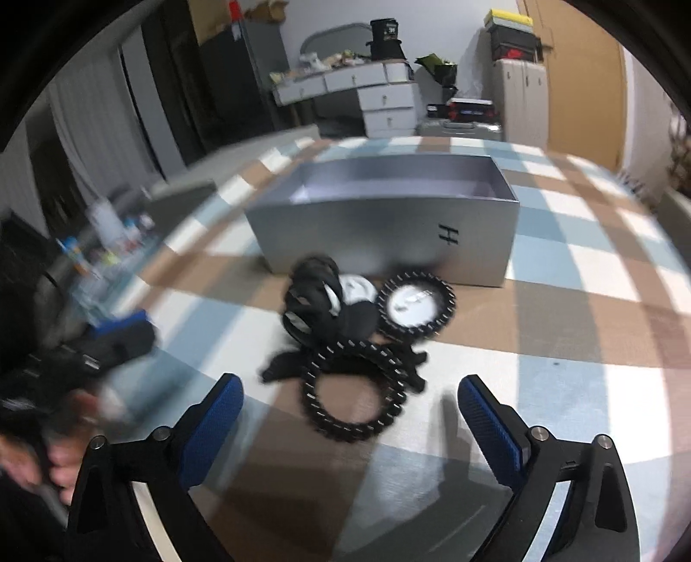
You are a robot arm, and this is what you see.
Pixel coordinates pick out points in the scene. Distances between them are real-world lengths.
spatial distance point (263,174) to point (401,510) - 20.5 inches
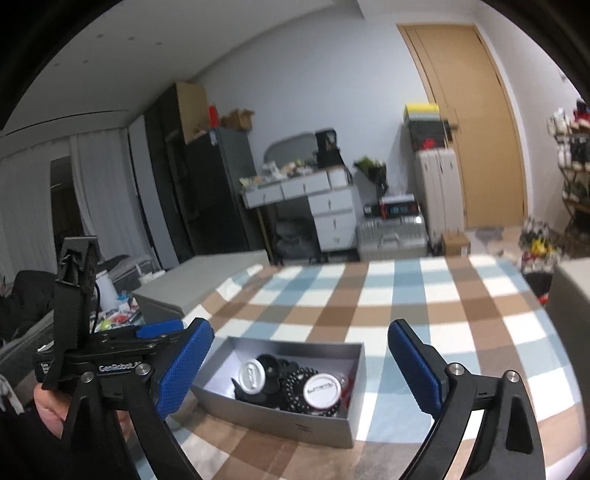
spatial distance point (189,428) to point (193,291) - 15.3 inches
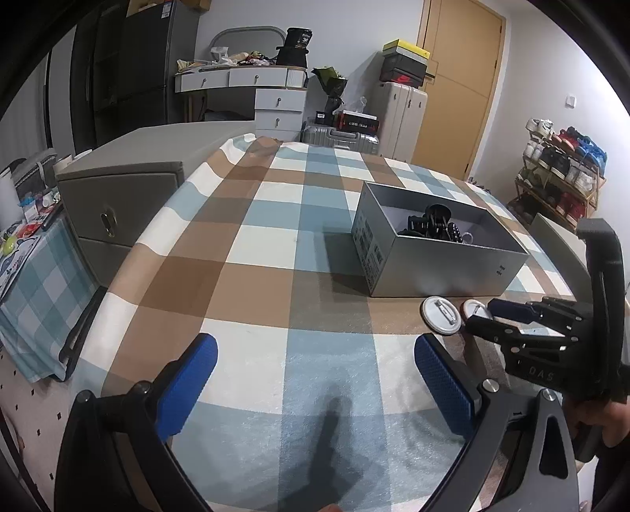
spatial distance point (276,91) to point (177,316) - 65.1 inches
